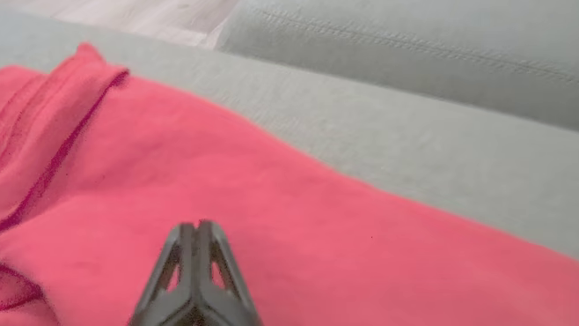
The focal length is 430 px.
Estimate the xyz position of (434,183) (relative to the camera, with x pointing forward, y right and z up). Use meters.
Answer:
(0.205, 0.061, -0.010)

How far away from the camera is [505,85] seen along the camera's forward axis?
1.405 ft

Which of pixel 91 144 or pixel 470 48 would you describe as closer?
pixel 91 144

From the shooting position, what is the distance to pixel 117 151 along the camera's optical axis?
0.122m

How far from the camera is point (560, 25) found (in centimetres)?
44.7

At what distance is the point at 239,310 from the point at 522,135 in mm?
233

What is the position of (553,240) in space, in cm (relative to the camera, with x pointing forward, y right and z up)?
(18.5, 9.8, -3.0)

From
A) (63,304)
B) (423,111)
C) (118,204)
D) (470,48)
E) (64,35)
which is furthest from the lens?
(470,48)

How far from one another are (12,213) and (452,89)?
40.2 centimetres

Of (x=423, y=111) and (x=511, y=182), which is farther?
(x=423, y=111)

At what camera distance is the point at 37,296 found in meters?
0.098

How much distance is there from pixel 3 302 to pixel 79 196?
35mm

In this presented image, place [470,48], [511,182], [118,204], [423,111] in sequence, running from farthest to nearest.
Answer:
[470,48]
[423,111]
[511,182]
[118,204]

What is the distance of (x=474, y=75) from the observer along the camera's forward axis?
0.431 metres

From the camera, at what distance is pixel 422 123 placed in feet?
0.833

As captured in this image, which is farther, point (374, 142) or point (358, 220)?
point (374, 142)

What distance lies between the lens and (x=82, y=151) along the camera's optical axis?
0.121 metres

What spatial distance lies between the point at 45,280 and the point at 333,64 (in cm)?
39.4

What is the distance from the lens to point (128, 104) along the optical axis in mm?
129

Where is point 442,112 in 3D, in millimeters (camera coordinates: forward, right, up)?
(271, 83, 28)

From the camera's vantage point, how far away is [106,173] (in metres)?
0.120

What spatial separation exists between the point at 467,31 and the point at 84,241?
1.379 feet

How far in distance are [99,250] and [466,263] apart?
9.4 cm
